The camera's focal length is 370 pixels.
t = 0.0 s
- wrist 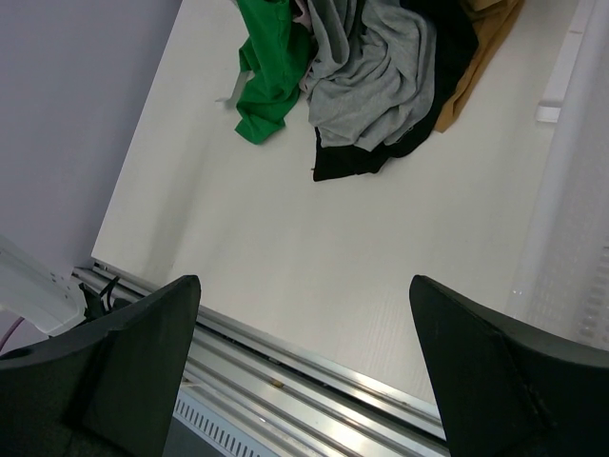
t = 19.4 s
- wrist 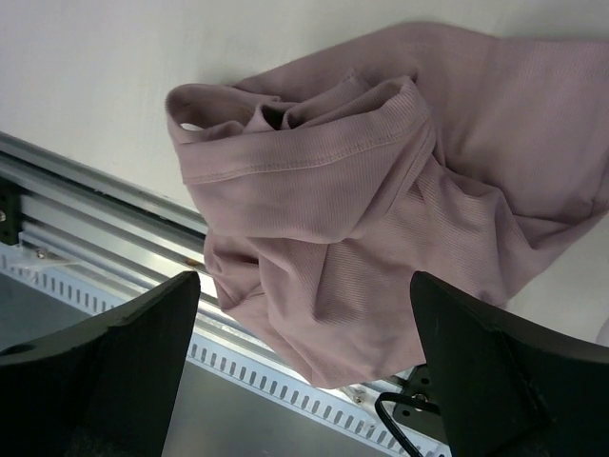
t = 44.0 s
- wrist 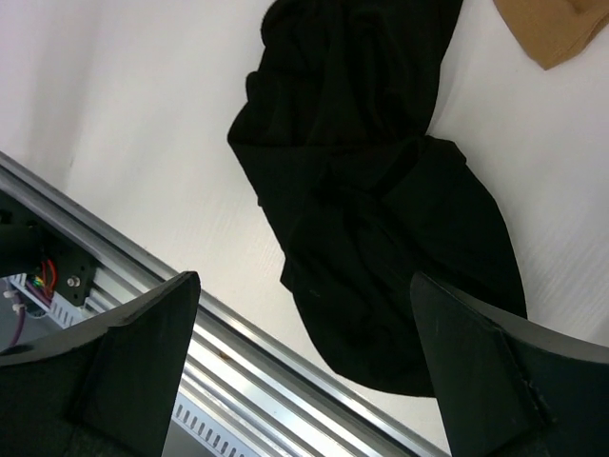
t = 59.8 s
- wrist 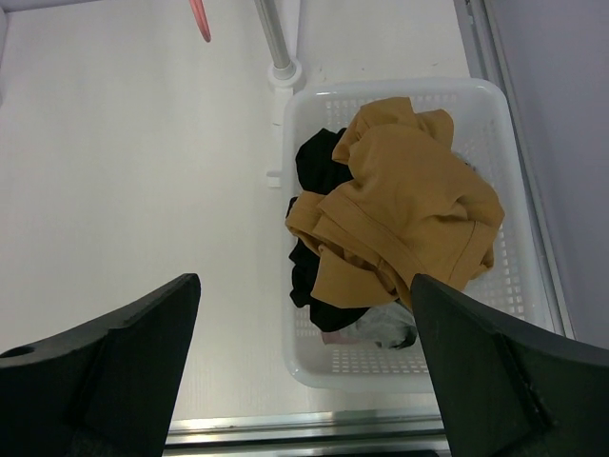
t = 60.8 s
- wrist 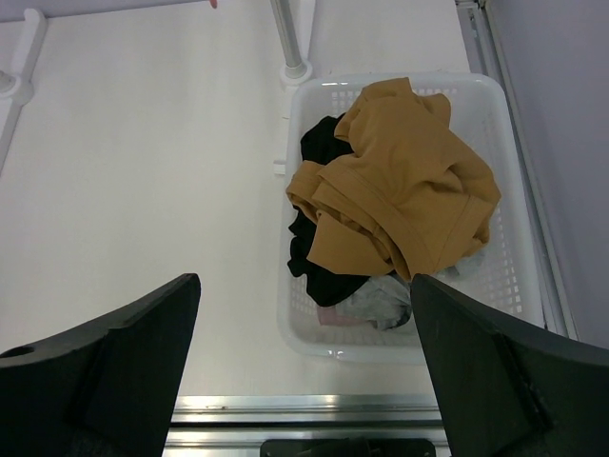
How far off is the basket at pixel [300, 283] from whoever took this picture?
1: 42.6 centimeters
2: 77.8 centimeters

1

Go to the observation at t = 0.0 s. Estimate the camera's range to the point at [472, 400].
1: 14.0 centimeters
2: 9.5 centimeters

2

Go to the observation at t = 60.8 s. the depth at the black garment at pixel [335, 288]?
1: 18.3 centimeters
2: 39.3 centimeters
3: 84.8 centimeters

2

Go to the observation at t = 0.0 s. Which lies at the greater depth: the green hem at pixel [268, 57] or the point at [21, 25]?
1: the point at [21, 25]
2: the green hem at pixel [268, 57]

1

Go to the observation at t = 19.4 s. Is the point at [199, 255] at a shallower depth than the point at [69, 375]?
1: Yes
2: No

2

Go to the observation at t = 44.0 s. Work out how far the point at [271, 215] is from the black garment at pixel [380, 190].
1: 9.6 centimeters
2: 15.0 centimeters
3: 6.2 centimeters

1

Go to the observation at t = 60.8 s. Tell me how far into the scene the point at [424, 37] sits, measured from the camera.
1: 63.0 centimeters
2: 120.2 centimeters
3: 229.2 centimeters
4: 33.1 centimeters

1

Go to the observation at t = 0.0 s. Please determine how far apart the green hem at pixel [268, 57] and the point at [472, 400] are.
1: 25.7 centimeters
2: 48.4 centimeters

2

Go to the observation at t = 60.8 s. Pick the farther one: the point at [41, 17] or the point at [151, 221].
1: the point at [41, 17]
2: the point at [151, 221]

1

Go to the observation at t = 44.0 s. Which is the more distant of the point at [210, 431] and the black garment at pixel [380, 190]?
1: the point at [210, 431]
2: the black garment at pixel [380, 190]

1

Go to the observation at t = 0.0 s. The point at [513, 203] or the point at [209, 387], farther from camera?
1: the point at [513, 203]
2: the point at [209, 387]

2

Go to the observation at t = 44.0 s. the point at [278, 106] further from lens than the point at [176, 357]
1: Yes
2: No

1

